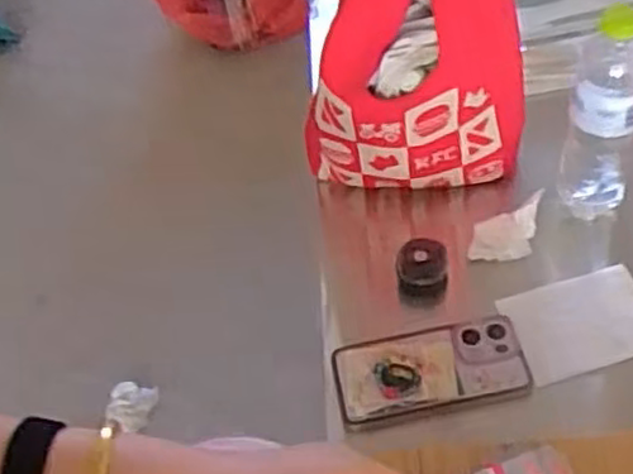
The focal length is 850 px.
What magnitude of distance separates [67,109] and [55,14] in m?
0.320

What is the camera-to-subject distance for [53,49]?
203.6 cm

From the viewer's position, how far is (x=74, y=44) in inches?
79.87

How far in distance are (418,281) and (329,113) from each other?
0.178m

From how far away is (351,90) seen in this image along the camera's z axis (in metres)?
0.763

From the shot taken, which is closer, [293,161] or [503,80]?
[503,80]

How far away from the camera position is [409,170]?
2.740 ft

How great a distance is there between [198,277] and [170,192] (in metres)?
0.234

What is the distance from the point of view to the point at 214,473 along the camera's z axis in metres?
0.443

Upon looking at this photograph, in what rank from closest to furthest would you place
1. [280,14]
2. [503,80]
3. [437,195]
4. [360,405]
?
[360,405], [503,80], [437,195], [280,14]

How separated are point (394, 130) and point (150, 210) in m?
0.880

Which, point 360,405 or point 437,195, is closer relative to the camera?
point 360,405

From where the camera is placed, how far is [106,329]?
144.3cm

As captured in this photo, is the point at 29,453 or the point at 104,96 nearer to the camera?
the point at 29,453

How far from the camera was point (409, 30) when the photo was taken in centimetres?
74.5

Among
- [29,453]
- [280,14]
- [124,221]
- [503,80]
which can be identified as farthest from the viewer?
[280,14]

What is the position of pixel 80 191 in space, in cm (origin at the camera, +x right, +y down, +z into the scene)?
(-45.0, -8.8, 165.4)

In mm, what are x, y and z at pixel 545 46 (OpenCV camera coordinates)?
(272, -228, 990)

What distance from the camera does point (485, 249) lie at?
0.798 metres

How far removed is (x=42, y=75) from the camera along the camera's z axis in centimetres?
202.3

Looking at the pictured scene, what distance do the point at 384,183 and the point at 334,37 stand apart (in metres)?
0.179

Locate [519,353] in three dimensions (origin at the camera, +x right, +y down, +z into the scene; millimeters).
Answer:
(176, 101, 736)

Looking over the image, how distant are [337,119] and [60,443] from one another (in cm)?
43.6
